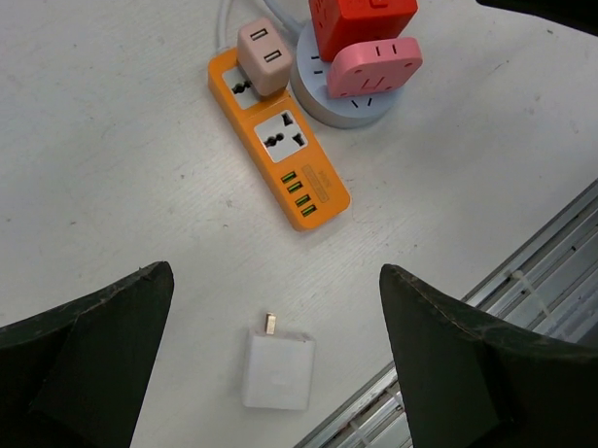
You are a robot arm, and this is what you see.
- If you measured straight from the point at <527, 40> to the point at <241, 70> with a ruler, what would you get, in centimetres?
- 30.3 centimetres
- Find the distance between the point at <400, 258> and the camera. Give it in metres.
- 0.357 metres
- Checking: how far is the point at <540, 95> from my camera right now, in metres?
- 0.396 metres
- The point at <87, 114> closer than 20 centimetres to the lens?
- no
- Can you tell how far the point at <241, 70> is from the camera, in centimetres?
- 30.5 centimetres
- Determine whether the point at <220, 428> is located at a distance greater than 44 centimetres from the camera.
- no
